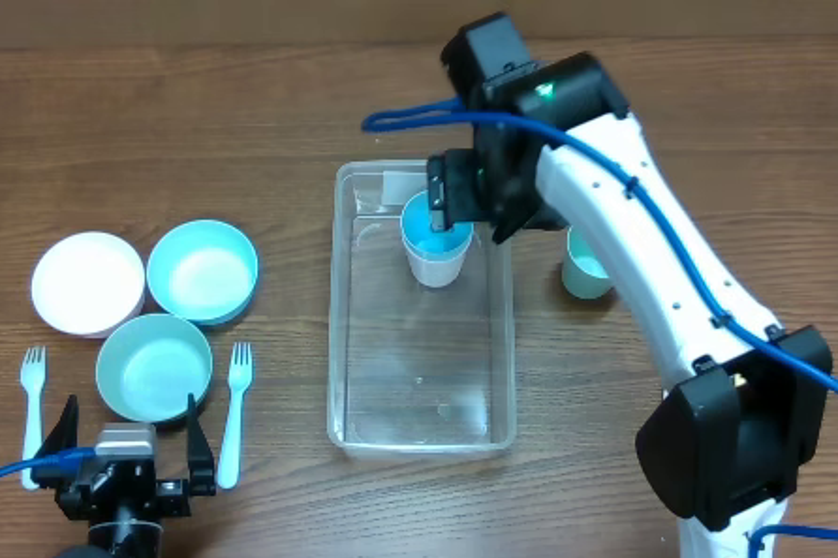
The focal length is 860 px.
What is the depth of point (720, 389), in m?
0.477
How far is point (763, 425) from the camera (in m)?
0.530
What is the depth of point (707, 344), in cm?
49.0
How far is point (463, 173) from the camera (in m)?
0.744
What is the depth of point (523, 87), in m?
0.567
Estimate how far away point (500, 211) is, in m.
0.729
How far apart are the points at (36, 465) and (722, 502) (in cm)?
51.0
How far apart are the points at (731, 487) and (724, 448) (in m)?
0.046
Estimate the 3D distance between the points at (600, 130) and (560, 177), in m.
0.038
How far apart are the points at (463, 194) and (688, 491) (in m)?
0.329
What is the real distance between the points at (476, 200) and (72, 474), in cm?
40.3
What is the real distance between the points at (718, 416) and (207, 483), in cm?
43.2
